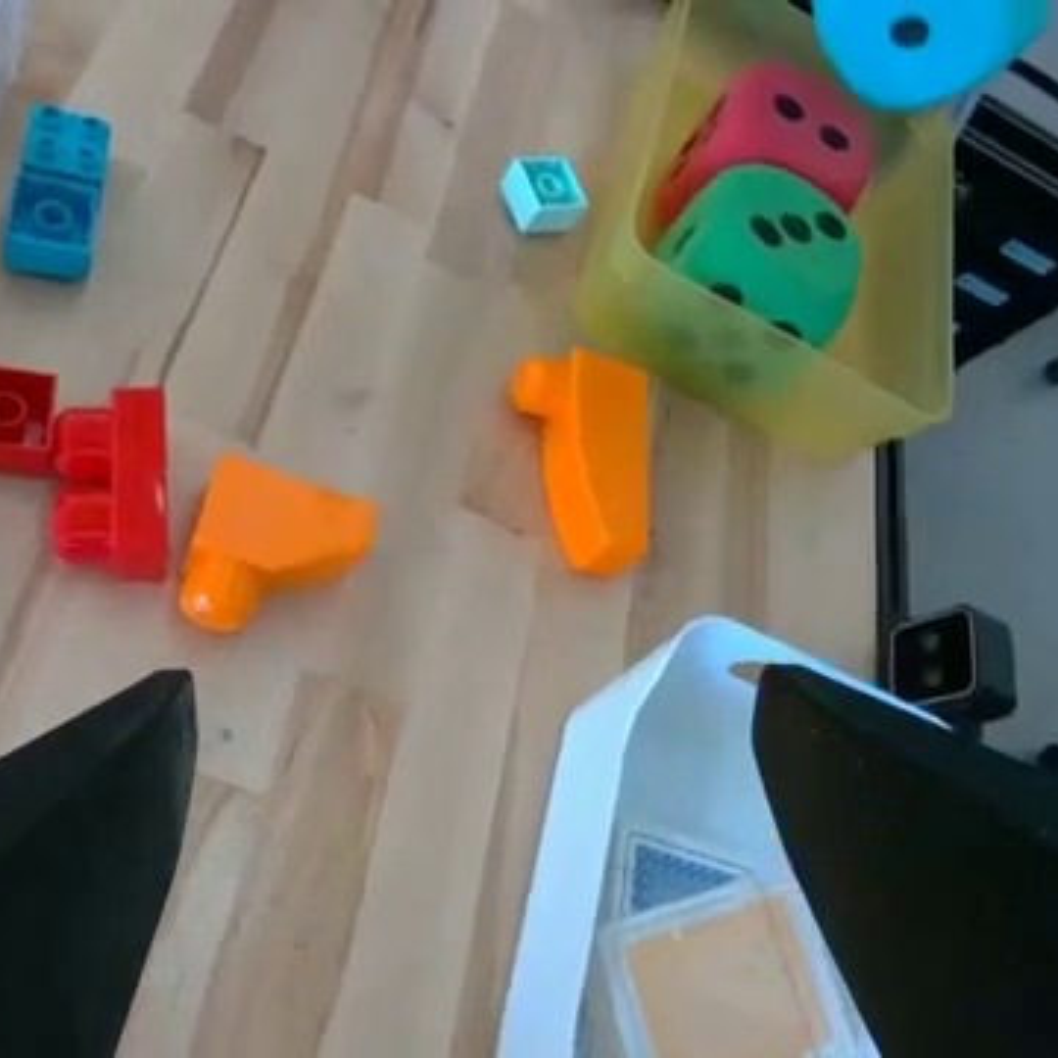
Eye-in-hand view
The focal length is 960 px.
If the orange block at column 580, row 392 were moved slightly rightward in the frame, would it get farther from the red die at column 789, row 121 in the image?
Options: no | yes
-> no
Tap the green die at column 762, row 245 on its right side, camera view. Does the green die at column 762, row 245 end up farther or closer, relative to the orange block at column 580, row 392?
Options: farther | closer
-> closer
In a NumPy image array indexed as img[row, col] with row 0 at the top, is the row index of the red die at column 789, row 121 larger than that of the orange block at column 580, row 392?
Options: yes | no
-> no
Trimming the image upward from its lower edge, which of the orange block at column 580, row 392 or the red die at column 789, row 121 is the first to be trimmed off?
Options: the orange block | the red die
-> the orange block
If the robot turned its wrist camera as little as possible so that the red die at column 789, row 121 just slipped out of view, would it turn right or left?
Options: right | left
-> left
